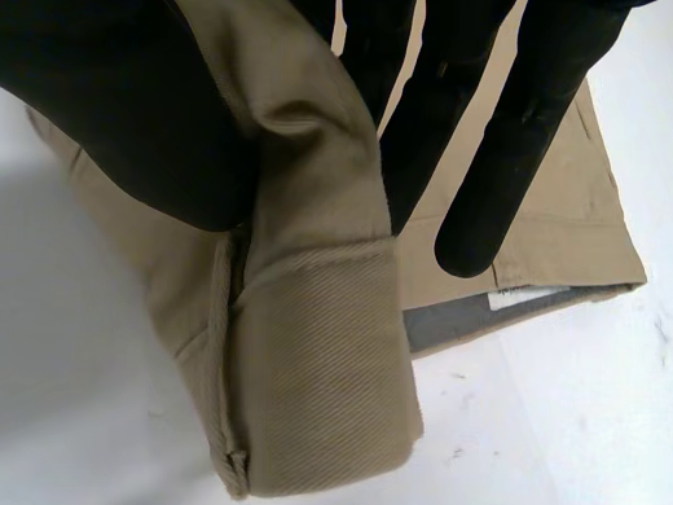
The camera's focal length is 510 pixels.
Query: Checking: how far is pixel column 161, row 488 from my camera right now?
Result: Approximately 6.5 in.
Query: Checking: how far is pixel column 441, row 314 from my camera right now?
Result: Approximately 9.7 in.
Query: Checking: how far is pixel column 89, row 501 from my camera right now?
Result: Approximately 6.1 in.
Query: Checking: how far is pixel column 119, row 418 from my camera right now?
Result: Approximately 6.5 in.
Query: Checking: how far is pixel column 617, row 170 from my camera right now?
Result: Approximately 14.6 in.
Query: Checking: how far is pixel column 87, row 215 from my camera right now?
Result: Approximately 6.9 in.
